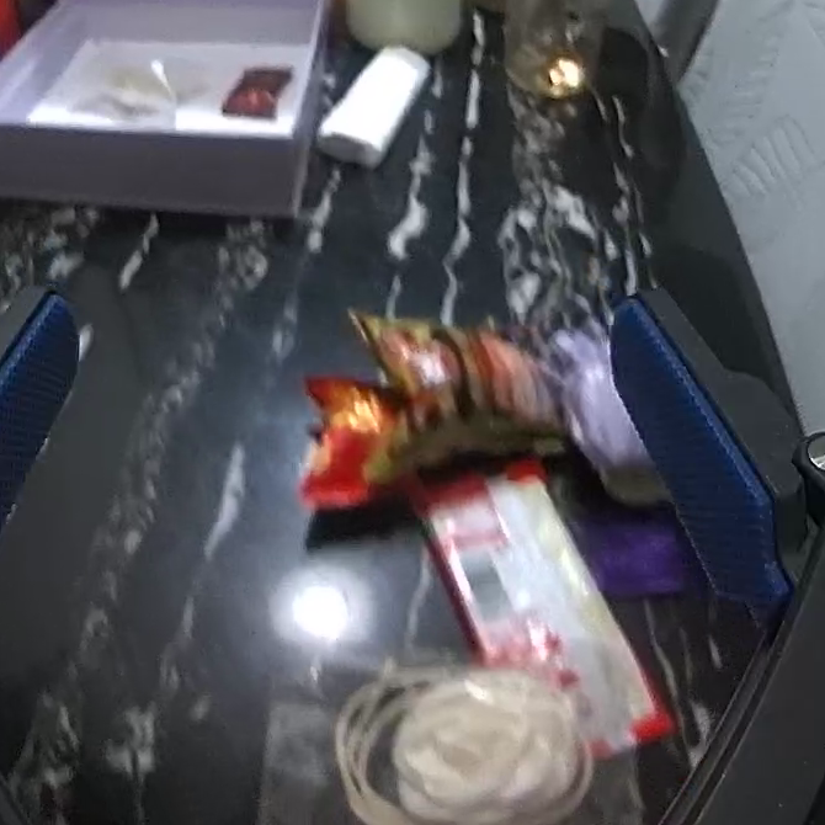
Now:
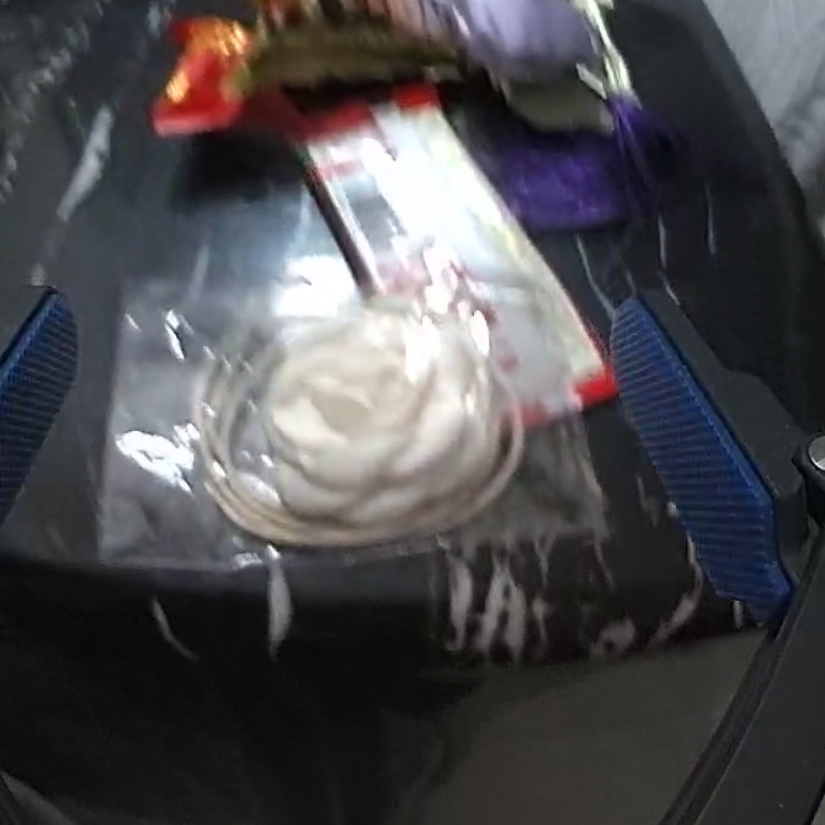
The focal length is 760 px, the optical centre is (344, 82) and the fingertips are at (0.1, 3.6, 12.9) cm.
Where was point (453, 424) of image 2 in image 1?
[544, 768]
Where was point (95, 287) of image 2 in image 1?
[244, 628]
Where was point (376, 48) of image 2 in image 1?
[496, 431]
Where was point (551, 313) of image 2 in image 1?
[620, 670]
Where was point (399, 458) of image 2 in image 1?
[502, 791]
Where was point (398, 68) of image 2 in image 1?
[513, 446]
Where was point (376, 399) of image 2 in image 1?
[487, 751]
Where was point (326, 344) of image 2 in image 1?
[449, 705]
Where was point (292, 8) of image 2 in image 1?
[432, 408]
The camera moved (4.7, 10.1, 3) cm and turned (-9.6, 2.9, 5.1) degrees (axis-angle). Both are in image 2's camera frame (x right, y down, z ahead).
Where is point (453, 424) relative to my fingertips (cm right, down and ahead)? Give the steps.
Match in image 1: (544, 768)
Lens distortion: too large to triangulate
Depth by eye: about 17.0 cm
Right of the camera: about 2.7 cm
Down from the camera: about 8.3 cm
Offset = (right, down, depth) - fingertips = (2.7, 8.3, 17.0) - (0.1, 3.6, 12.9) = (2.6, 4.7, 4.1) cm
If I closed now, would that point be between the fingertips? no
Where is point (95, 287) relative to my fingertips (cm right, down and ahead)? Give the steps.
Match in image 1: (244, 628)
Lens distortion: too large to triangulate
Depth by eye: about 23.2 cm
Right of the camera: about -8.1 cm
Down from the camera: about 6.7 cm
Offset = (right, down, depth) - fingertips = (-8.1, 6.7, 23.2) - (0.1, 3.6, 12.9) = (-8.2, 3.1, 10.3) cm
If I closed now, would that point be between the fingertips? no
